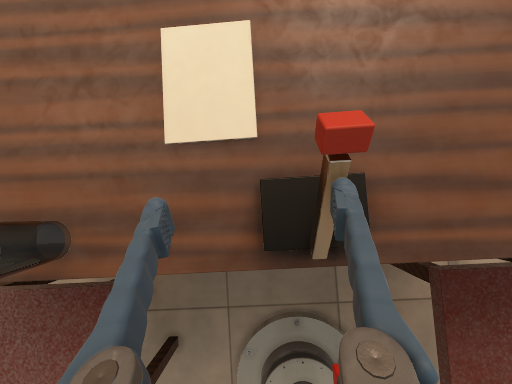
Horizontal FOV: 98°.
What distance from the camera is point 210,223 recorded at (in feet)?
0.995

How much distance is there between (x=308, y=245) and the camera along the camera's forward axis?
0.269 m

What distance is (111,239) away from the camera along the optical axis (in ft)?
1.010

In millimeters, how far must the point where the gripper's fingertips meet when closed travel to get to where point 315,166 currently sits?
158

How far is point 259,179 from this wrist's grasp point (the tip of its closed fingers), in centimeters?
13.1

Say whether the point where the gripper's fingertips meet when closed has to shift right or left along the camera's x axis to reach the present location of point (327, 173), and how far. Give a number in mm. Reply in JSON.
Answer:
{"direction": "right", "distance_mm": 63}

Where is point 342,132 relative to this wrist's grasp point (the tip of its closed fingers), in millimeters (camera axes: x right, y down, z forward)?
(63, -51, -26)

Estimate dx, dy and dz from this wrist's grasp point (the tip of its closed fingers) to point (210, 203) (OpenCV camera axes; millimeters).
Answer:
(-58, 5, 128)

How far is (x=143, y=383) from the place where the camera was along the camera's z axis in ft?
0.223

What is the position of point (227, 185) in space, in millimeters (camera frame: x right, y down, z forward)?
(-39, -9, 305)

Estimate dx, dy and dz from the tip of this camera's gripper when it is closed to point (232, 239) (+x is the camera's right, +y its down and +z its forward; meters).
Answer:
(-0.027, 0.054, 0.124)

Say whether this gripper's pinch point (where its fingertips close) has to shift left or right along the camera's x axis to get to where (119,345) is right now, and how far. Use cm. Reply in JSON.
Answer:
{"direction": "left", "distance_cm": 4.1}

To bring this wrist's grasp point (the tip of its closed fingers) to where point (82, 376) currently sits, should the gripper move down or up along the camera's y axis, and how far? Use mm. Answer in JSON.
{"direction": "down", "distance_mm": 42}

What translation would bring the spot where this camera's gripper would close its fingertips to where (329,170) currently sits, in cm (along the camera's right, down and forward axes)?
(6.3, -2.7, 0.0)

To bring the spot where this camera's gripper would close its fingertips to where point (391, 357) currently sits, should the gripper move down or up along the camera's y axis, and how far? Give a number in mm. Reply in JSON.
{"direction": "down", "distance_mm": 33}

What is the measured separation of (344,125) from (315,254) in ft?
0.519

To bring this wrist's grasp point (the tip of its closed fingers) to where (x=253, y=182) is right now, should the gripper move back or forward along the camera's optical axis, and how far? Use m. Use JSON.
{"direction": "forward", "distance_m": 0.127}

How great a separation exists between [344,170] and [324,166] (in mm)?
16

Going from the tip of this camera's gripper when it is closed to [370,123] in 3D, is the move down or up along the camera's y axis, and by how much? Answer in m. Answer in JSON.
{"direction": "up", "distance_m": 0.056}

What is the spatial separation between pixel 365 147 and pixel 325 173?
0.118 feet
